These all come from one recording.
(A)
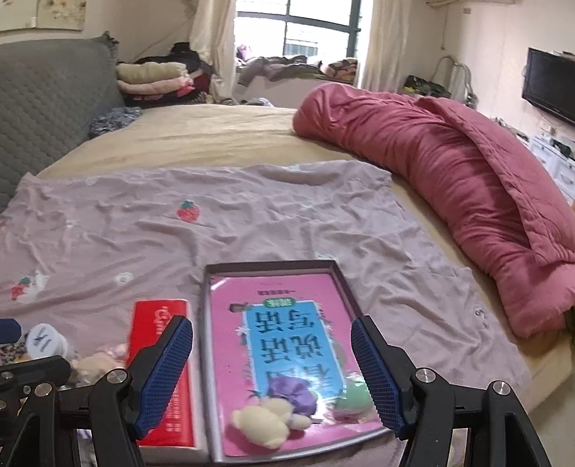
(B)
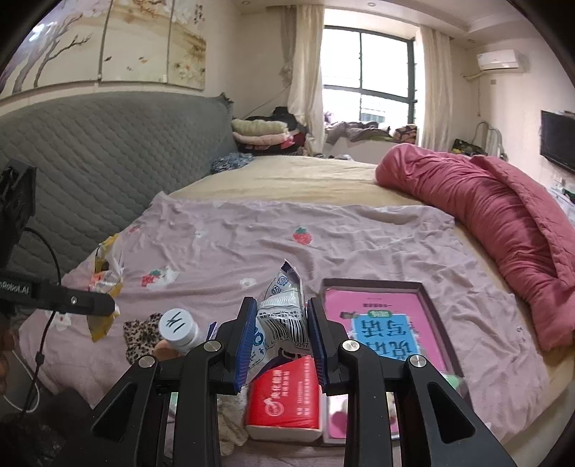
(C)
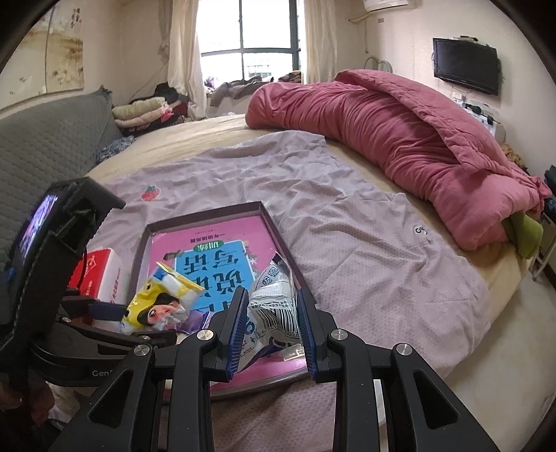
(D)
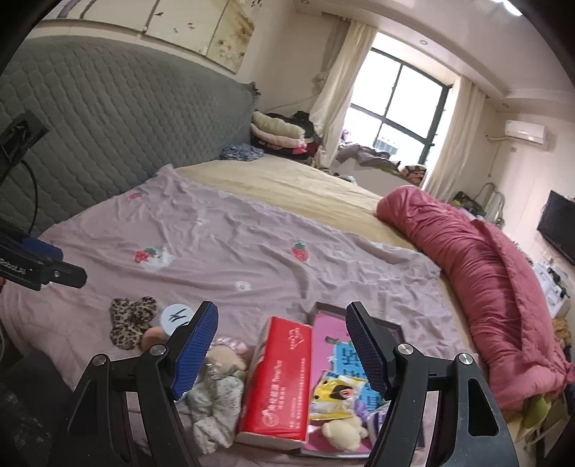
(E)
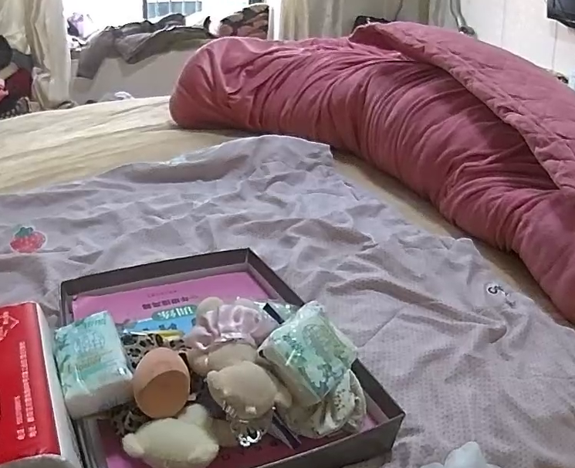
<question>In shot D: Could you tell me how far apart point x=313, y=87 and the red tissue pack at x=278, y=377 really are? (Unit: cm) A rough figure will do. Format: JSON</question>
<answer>{"result_cm": 311}</answer>
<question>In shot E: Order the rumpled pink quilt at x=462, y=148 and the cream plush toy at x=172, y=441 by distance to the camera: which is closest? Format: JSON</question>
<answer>{"result": "cream plush toy"}</answer>
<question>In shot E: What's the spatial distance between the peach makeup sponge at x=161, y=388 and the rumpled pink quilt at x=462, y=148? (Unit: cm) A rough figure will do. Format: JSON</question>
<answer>{"result_cm": 62}</answer>
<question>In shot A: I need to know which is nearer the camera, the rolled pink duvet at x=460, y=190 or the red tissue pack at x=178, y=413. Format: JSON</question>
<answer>{"result": "red tissue pack"}</answer>
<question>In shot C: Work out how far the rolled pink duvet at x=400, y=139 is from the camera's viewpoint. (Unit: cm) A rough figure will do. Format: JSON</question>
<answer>{"result_cm": 44}</answer>
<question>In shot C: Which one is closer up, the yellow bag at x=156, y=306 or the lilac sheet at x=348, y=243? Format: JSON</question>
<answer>{"result": "yellow bag"}</answer>
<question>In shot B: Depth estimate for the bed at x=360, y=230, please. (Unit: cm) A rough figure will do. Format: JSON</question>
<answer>{"result_cm": 64}</answer>
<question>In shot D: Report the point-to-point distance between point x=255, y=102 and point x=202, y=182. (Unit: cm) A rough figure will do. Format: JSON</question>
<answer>{"result_cm": 130}</answer>
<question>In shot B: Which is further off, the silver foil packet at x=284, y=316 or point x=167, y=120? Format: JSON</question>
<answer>{"result": "point x=167, y=120"}</answer>
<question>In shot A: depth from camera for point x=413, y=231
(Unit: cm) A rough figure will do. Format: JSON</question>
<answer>{"result_cm": 63}</answer>
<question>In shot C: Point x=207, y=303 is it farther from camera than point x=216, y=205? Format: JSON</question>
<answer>{"result": false}</answer>
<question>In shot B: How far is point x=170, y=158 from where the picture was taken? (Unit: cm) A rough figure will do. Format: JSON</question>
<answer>{"result_cm": 100}</answer>
